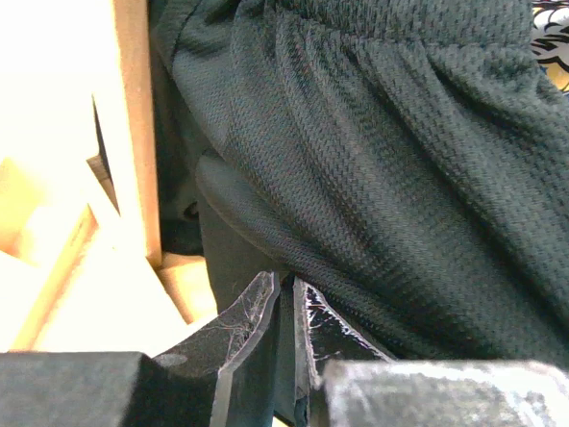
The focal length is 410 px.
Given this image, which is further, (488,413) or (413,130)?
(413,130)

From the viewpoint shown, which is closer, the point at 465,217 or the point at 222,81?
the point at 465,217

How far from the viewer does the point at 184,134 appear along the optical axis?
243 millimetres

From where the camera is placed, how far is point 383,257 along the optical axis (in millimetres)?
114

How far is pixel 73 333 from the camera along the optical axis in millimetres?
391

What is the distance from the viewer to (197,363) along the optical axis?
0.231ft

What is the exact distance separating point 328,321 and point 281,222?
53 mm

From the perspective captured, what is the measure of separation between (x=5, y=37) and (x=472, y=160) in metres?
0.595

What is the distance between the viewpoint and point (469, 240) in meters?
0.109

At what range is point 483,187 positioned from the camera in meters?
0.101

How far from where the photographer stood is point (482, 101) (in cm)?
9.7

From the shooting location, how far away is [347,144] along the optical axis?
0.381 ft

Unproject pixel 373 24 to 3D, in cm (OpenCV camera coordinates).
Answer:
(2.4, -5.0, 10.8)

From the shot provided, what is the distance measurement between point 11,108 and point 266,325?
54.1cm

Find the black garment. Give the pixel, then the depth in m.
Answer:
(395, 168), 0.115 m

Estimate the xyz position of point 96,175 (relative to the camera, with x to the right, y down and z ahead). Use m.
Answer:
(-0.189, -0.038, 0.426)

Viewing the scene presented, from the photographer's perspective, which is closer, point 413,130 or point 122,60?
point 413,130

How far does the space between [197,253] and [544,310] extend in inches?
14.07
